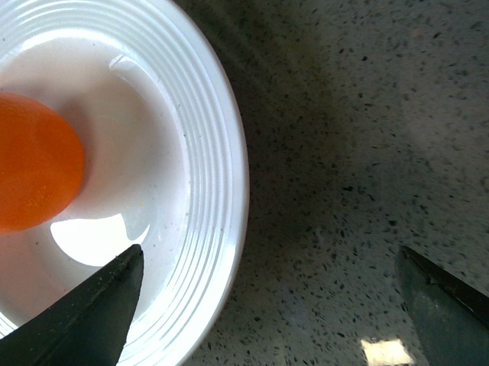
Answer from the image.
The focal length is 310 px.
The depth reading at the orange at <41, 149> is 5.6 in.
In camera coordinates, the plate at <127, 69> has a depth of 6.1 in.
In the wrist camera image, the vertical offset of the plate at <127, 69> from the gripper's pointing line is 1.8 in up.
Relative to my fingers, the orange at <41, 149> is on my left.
